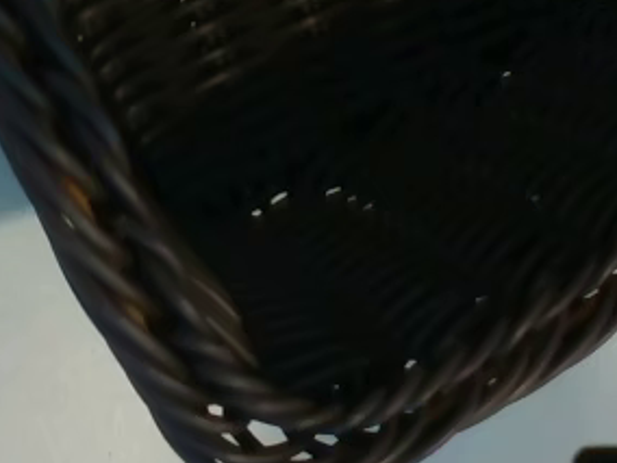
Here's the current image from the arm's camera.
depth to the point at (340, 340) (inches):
6.5
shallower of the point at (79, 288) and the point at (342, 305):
point at (79, 288)
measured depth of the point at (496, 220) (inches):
7.3
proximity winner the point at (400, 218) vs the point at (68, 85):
point at (68, 85)
